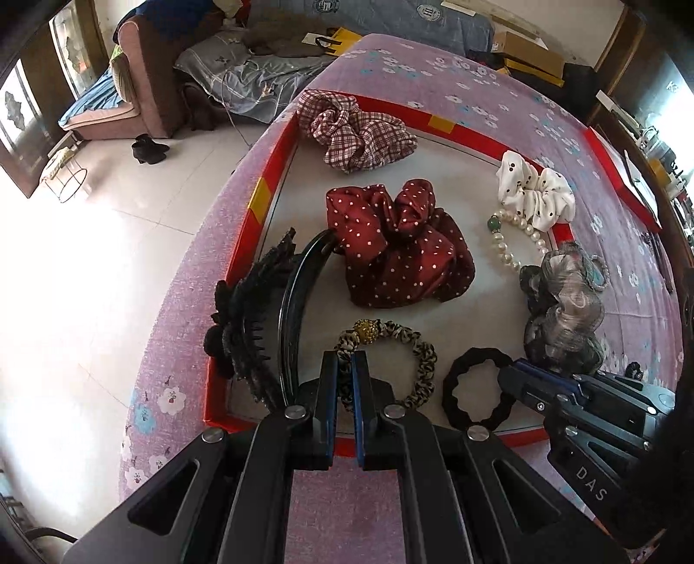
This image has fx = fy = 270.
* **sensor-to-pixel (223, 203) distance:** 18.0 cm
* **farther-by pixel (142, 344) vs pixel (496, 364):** 68.6 cm
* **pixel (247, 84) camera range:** 91.5 cm
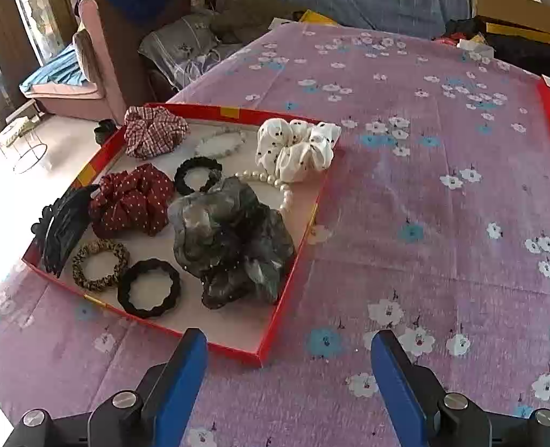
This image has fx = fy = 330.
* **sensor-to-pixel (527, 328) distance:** 21.1 cm
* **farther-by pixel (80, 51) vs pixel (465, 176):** 114.4 cm
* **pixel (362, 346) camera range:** 22.6 cm
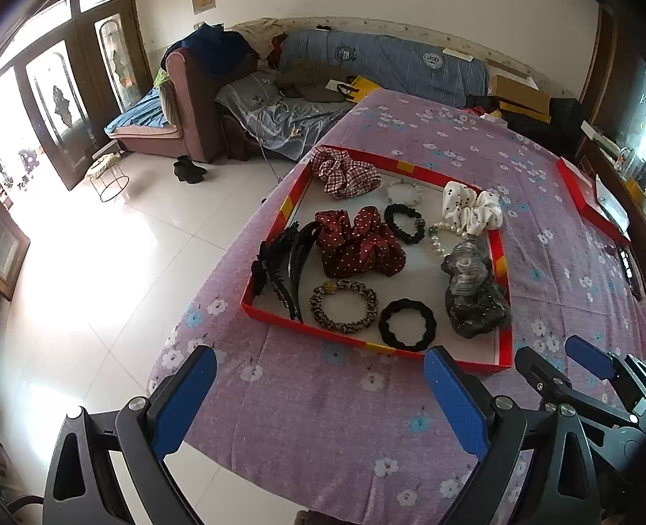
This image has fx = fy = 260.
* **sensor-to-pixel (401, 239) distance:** 28.9 cm
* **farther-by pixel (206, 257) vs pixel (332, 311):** 100.2 cm
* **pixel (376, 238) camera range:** 25.3 cm
